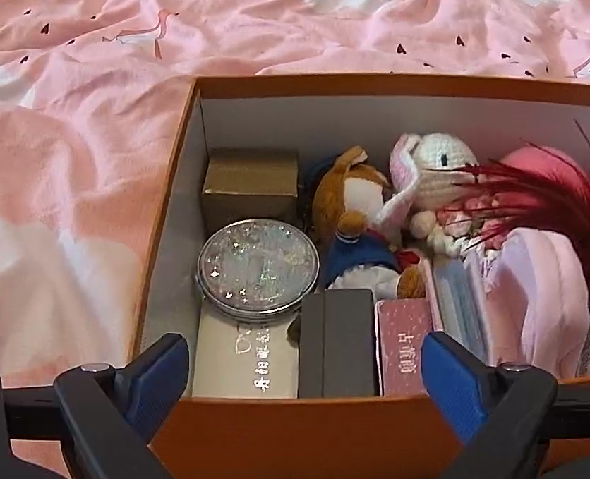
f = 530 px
Q1. Could you estimate how far pixel x=535, y=377 is from the camera? In millimetres, please. A rough figure will do. Just the number.
A1. 93

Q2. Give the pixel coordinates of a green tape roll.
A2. Not in this picture

Q3. Find the round silver tin. Give the pixel, then the depth in millimetres.
A3. x=255, y=265, 303 mm

Q4. What's the camera's distance to the red feather toy? In millimetres, please. A rough figure will do. Just the number.
A4. 275

Q5. is pixel x=181, y=432 closer than 100 mm to the camera
Answer yes or no.
A5. No

Q6. Estimate depth: the crochet bunny. In millimetres, please. A rough figure will do. Just the number.
A6. 307

Q7. Is there a rumpled pink duvet in view? Answer yes or no.
A7. Yes

